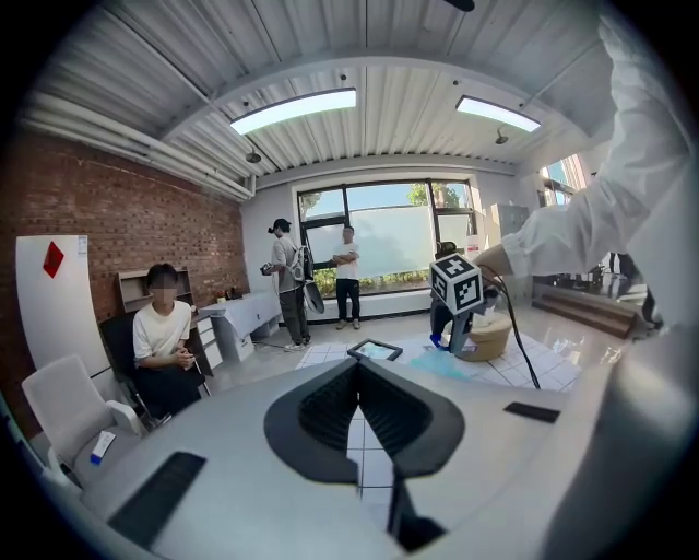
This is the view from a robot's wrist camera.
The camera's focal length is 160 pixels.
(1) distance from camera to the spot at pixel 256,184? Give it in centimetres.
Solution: 259.5 cm or so.
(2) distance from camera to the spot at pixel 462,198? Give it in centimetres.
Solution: 282.5 cm or so.
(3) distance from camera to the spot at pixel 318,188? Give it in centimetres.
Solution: 293.6 cm or so.
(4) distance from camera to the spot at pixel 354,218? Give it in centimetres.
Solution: 299.3 cm or so.
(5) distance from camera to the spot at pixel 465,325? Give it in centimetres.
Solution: 27.4 cm or so.
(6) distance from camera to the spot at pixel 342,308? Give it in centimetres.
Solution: 271.6 cm or so.
